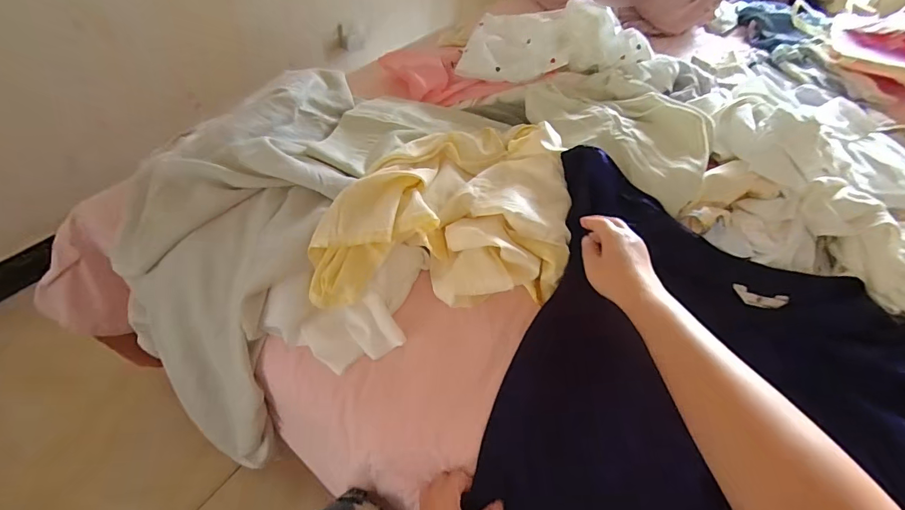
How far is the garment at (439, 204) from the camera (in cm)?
55.3
